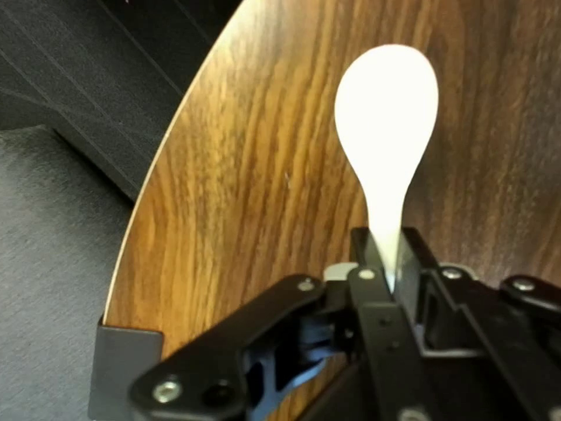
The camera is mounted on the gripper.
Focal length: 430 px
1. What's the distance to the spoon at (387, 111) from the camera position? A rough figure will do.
15 cm or so.
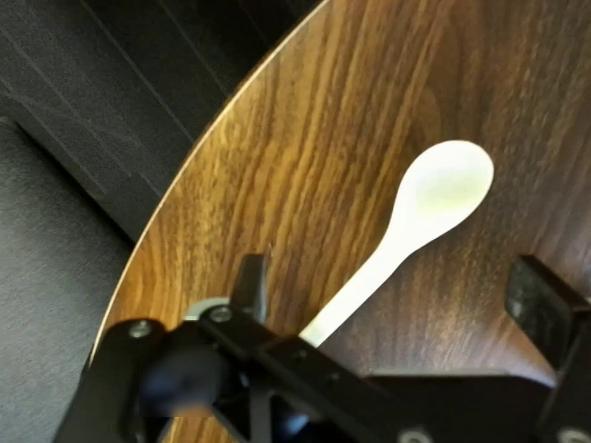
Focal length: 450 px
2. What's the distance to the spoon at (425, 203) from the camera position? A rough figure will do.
19 cm or so.
